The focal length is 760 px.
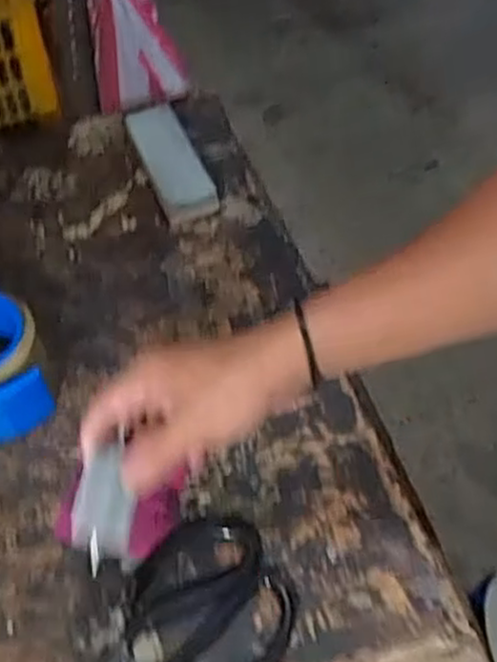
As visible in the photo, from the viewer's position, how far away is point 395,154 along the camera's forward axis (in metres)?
2.007

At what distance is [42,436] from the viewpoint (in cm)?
60.8

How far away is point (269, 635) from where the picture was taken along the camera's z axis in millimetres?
527

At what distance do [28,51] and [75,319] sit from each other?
41.4 cm

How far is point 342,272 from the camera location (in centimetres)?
183.2

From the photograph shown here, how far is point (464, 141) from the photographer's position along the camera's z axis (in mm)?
2041

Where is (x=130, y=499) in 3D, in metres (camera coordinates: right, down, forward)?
(-0.072, 0.100, 0.469)

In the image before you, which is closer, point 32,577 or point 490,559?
point 32,577

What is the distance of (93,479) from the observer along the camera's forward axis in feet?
1.550

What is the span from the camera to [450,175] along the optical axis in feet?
6.439

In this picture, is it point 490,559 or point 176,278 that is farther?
point 490,559

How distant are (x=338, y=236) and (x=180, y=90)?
99.3 cm

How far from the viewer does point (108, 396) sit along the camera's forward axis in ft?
1.544

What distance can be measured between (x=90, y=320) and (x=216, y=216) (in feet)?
0.531

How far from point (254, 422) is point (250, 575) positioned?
140 mm

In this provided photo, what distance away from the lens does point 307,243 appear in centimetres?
184.3

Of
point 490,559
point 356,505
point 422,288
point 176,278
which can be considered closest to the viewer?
point 422,288

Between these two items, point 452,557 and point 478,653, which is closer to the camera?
point 478,653

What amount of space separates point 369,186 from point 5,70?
1239mm

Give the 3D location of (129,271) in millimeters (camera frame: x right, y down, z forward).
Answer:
(-115, -59, 728)

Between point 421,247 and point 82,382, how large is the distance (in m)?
0.322

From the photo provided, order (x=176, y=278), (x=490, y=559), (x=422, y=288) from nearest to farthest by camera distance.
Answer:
(x=422, y=288), (x=176, y=278), (x=490, y=559)

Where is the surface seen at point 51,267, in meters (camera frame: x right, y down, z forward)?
(-0.192, -0.062, 0.727)
